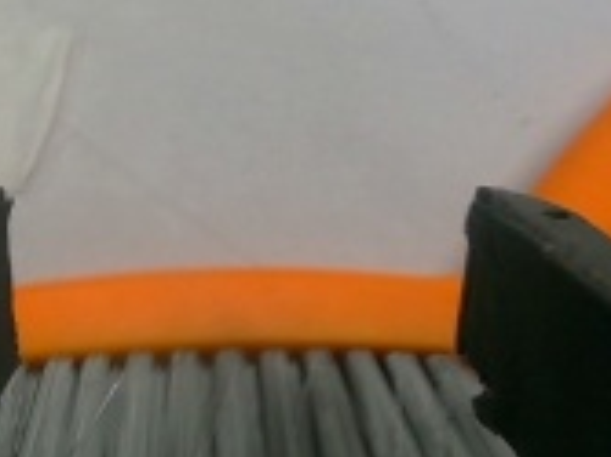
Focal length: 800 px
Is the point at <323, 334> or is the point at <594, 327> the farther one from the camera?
point at <323, 334>

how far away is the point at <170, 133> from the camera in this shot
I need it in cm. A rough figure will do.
18

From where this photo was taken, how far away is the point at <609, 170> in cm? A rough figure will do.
18

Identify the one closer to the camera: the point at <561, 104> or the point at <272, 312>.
point at <272, 312>

